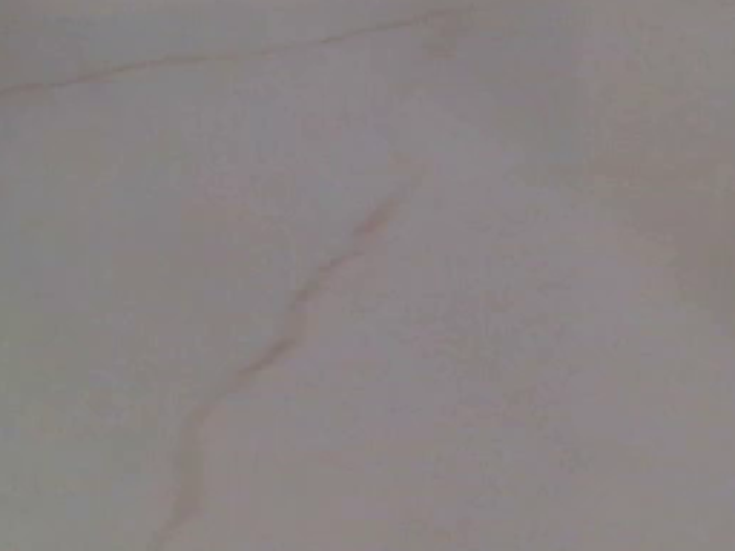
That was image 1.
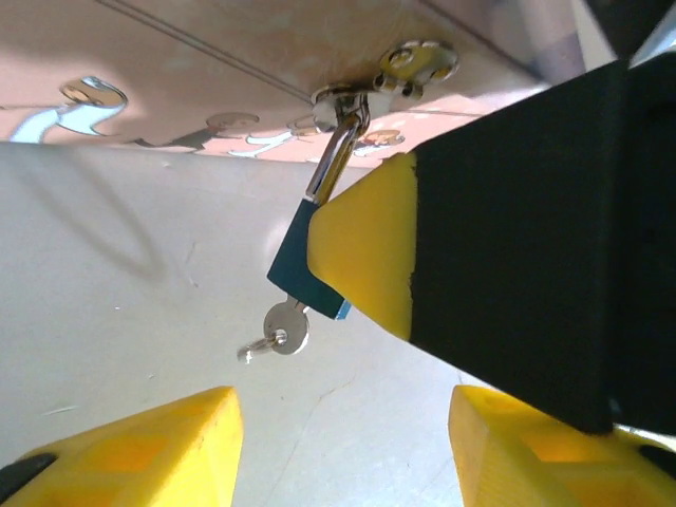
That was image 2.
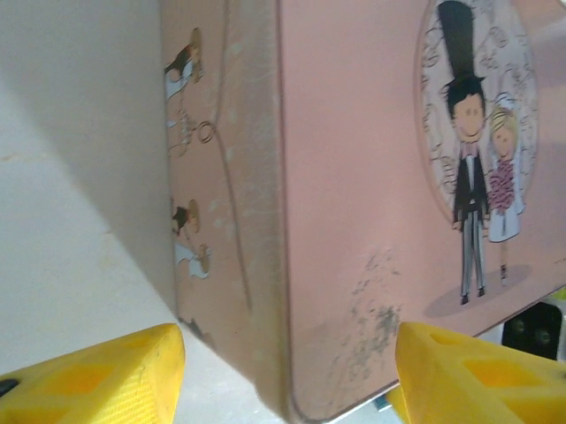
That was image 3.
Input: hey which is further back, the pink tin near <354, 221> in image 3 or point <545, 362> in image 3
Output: The pink tin near <354, 221> in image 3
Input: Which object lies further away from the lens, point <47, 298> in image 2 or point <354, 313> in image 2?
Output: Point <354, 313> in image 2
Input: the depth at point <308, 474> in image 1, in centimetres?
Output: Around 20.3 cm
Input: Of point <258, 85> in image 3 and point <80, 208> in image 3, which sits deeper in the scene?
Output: Point <80, 208> in image 3
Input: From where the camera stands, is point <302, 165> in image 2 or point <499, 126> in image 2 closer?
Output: Point <499, 126> in image 2
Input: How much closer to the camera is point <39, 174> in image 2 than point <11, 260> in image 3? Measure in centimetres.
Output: 2.3 cm
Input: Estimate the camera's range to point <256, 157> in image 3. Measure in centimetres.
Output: Around 9.7 cm
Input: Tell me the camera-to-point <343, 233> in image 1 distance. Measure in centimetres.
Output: Around 24.5 cm
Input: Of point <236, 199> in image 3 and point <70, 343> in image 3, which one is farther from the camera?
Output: Point <70, 343> in image 3
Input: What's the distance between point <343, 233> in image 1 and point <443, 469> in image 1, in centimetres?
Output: Around 6.5 cm
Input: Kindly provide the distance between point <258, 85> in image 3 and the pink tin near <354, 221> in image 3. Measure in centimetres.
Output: Around 4.9 cm
